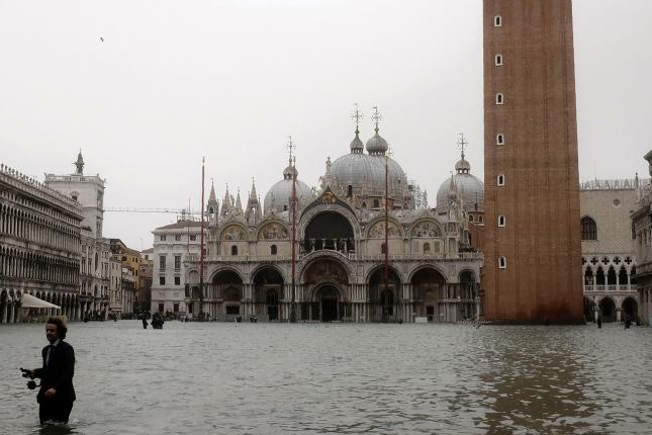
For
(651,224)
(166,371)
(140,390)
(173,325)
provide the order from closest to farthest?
1. (140,390)
2. (166,371)
3. (651,224)
4. (173,325)

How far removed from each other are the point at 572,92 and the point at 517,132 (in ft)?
15.5

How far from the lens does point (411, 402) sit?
40.9 ft

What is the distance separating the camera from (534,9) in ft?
208

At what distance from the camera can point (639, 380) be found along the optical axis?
626 inches

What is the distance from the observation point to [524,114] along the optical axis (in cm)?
6258

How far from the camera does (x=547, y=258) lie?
61.8m

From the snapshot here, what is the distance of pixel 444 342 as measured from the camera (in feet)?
109

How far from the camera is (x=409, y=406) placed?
12003 mm

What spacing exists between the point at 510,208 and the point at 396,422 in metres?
53.4

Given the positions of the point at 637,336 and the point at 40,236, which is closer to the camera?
the point at 637,336

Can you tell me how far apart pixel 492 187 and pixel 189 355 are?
41999 mm

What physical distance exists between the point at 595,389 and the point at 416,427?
5322 mm

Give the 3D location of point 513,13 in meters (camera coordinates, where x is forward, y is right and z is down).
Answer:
(63.61, 13.27, -14.46)

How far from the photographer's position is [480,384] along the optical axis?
15015 mm

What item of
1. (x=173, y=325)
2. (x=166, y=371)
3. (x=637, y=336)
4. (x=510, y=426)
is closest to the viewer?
(x=510, y=426)

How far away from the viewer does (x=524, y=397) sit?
1298 cm

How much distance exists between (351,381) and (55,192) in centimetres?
6622

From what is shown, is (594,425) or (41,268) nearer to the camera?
(594,425)

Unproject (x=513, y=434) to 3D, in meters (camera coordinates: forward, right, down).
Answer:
(9.47, 1.99, 2.31)

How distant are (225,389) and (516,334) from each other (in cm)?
2913

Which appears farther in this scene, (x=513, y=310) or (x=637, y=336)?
(x=513, y=310)

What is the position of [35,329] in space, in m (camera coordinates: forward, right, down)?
(48.50, -16.08, 6.19)
